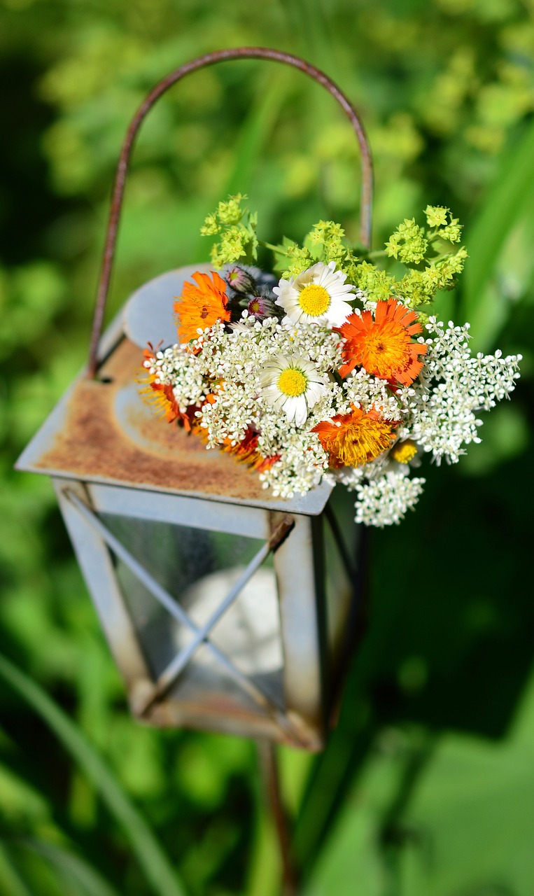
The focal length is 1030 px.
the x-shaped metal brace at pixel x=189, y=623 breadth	91 mm
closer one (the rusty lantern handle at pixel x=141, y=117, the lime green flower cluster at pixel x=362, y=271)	the lime green flower cluster
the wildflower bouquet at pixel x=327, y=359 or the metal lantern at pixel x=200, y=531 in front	the wildflower bouquet
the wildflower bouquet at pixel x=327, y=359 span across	110 mm
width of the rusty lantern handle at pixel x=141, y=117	94 mm
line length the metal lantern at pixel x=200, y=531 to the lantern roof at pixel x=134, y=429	44 mm
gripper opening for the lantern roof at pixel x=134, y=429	97 mm
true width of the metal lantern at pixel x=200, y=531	98 mm
